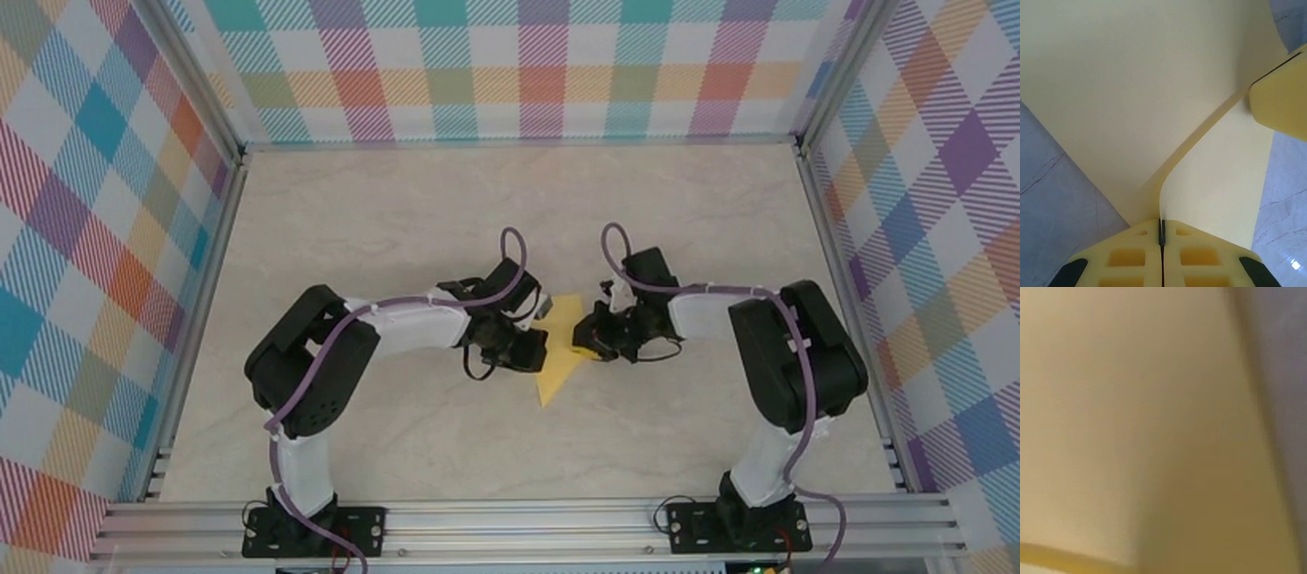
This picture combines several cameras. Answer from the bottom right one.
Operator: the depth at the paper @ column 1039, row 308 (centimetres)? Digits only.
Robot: 8.1
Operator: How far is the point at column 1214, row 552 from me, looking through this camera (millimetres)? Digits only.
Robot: 80
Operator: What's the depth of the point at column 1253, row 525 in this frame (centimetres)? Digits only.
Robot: 7.3
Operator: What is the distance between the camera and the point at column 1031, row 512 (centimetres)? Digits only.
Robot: 10.9
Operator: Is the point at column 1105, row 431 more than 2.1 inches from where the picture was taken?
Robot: yes
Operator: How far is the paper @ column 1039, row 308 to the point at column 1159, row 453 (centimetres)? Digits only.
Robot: 2.7
